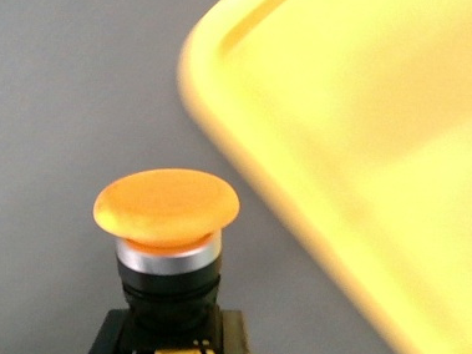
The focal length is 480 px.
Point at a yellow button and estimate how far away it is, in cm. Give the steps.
Pixel: (158, 207)
Edges: (93, 213), (238, 204)
Size in the image = sqrt((238 - 93)^2 + (213 - 204)^2) = 145 px
True size ≈ 3.7 cm
Depth = focal length * true size / size in the image = 480 * 3.7 / 145 = 12.2 cm
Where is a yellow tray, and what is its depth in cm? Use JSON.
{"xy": [380, 76], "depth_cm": 27.7}
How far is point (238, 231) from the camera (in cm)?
31.5
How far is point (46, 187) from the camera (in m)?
0.304
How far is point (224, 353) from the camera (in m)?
0.130
